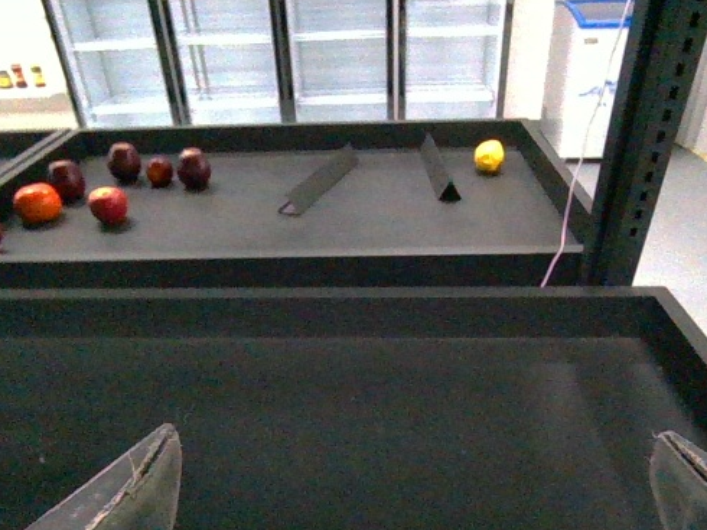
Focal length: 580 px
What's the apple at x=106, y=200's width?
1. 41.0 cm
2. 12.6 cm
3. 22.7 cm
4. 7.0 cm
4
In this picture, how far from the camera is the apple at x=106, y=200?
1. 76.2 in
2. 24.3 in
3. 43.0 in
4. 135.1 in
3
